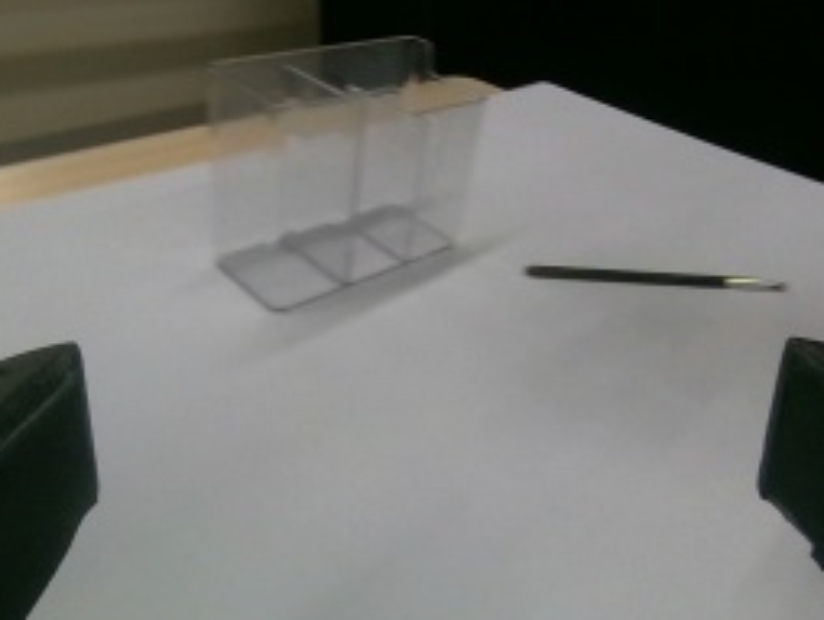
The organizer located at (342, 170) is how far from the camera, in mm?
Around 306 mm.
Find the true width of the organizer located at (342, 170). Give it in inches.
The organizer located at (342, 170): about 5.1 in.
